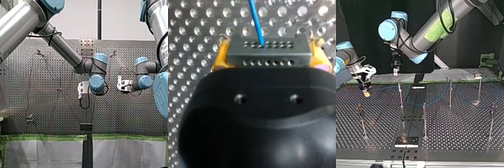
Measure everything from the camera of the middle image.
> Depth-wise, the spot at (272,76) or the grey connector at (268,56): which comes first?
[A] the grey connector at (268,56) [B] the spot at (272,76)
B
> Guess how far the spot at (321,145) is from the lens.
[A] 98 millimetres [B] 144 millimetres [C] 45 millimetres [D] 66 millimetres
D
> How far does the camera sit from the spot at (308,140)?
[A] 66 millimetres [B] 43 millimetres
A
